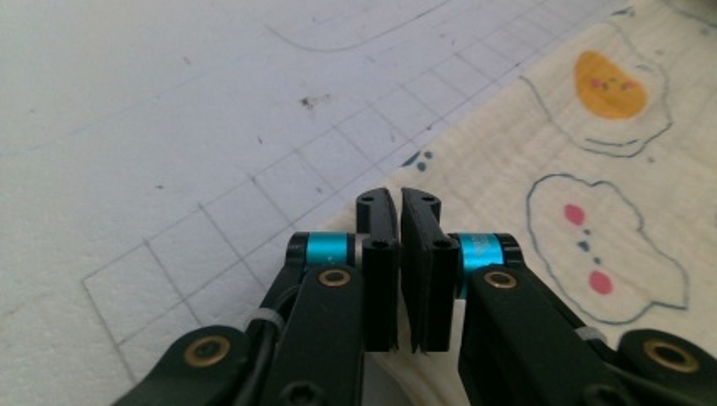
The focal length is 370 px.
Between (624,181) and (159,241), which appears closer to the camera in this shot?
(159,241)

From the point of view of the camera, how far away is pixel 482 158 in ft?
0.414

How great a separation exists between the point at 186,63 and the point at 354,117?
0.078 m

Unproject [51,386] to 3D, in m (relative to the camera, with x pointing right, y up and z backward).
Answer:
(-0.080, -0.048, -0.095)

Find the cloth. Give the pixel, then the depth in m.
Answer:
(550,170), 0.134 m

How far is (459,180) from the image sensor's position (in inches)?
4.65

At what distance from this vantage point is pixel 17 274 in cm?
10.8

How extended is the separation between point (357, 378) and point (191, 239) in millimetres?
90

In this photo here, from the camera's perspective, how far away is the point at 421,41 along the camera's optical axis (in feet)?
0.612

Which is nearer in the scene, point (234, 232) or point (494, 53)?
point (234, 232)

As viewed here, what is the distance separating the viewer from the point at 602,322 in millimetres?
100

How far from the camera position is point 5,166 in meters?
0.126

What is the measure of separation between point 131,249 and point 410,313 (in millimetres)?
90

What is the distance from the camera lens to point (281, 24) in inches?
7.15

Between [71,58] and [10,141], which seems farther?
[71,58]

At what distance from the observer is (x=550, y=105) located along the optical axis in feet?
0.504

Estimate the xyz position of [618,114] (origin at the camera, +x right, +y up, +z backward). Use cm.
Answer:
(11.8, 4.0, -16.5)

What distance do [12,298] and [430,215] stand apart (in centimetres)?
12.0
